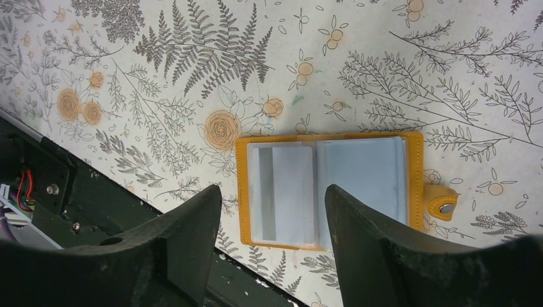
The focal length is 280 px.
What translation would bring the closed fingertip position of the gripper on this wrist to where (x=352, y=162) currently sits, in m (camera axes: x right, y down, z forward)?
(0.066, -0.014, 0.082)

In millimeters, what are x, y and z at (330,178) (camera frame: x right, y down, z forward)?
(49, 19, 239)

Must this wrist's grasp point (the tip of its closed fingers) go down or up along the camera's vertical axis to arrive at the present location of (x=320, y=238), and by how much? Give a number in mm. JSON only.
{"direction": "down", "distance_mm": 55}

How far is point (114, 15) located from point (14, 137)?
0.702 ft

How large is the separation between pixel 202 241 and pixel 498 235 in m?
0.22

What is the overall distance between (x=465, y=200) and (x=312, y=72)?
0.16m

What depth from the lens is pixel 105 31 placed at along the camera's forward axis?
1.010ft

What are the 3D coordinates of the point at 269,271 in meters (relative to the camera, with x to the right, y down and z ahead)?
(-0.005, 0.112, 0.269)

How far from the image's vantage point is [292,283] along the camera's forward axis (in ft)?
0.86

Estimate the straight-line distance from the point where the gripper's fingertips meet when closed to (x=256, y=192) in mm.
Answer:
107

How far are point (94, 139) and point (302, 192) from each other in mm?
260

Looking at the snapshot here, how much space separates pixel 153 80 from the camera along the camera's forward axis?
0.960 feet

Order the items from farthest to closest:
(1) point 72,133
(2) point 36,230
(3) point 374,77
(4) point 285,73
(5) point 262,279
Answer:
(2) point 36,230
(1) point 72,133
(5) point 262,279
(4) point 285,73
(3) point 374,77

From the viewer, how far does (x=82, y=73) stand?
1.066 ft

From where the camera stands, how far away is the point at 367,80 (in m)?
0.22

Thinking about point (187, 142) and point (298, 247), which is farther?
point (187, 142)

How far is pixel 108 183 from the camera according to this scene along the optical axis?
32.7 centimetres

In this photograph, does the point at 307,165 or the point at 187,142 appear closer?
the point at 307,165

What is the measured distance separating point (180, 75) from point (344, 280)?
0.25 metres

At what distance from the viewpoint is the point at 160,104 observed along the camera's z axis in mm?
293

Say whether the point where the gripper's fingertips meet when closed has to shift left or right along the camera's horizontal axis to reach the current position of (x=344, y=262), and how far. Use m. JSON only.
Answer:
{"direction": "right", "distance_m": 0.029}

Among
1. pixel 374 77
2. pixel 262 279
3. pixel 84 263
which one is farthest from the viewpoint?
pixel 262 279

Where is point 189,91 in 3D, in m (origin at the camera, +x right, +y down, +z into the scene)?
(-0.086, -0.066, 0.280)

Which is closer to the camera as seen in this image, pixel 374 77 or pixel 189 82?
pixel 374 77

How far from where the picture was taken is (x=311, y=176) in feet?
0.79

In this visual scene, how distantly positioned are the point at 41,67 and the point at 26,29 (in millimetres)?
53

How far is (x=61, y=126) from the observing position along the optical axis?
1.131 feet
